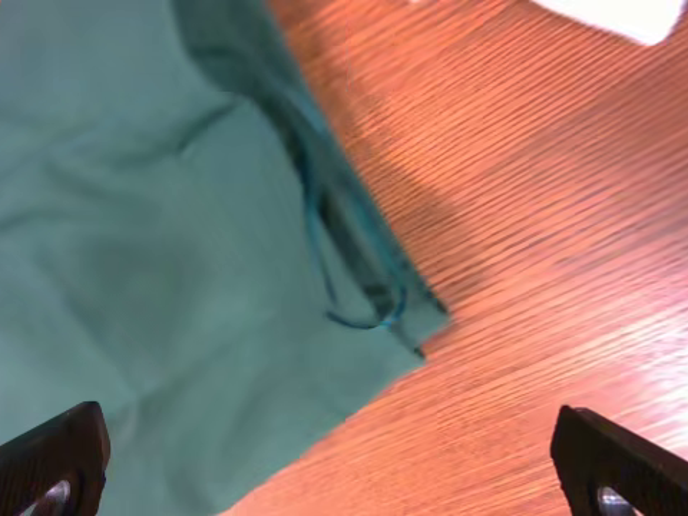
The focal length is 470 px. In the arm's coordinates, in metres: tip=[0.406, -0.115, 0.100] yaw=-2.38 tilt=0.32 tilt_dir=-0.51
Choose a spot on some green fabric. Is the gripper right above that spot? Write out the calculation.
Green fabric: pixel (105, 278)
Spot straight below the gripper: (366, 306)
Error right in the picture ≈ -0.123 m
Error up in the picture ≈ 0.008 m
Picture right, in the arm's axes = (cos(yaw), sin(yaw)) = (cos(-2.38), sin(-2.38)) = (-0.724, -0.690)
Picture up, in the arm's axes = (-sin(yaw), cos(yaw)) = (0.690, -0.724)
Move = error right · picture right + error up · picture up = -0.123 · (-0.724, -0.690) + 0.008 · (0.690, -0.724) = (0.095, 0.079) m
Goal = tip + move = (0.406, -0.115) + (0.095, 0.079) = (0.501, -0.036) m
Length of the move = √(0.095² + 0.079²) = 0.124 m
Lined up (within 0.02 m)? 0.124 ≥ 0.02, so no
